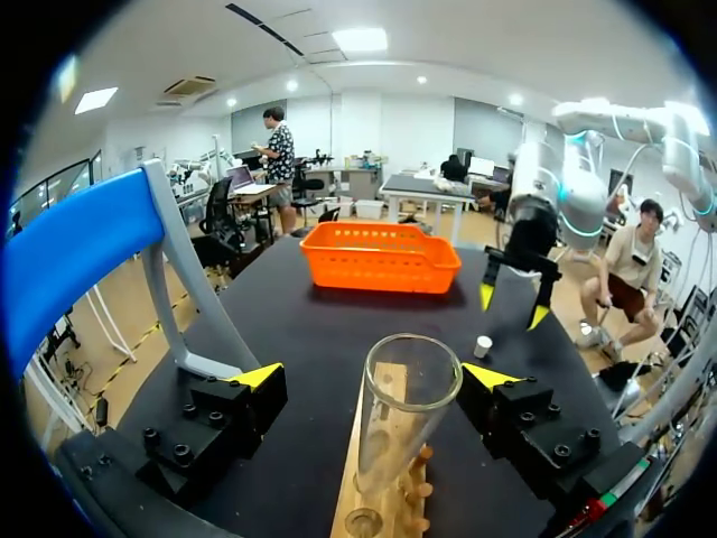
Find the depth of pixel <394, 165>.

Looks like 4.63 m.

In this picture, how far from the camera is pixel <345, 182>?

Estimated at 3.78 m.

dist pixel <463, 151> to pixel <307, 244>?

Somewhere around 5.16 m.

